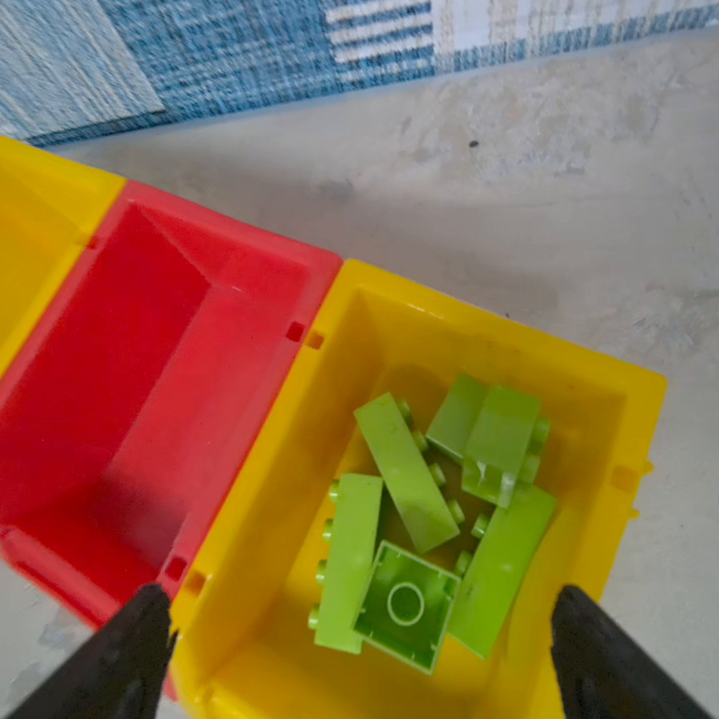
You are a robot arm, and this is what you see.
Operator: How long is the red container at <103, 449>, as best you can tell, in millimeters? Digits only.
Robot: 182
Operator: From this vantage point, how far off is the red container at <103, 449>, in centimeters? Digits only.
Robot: 24.8
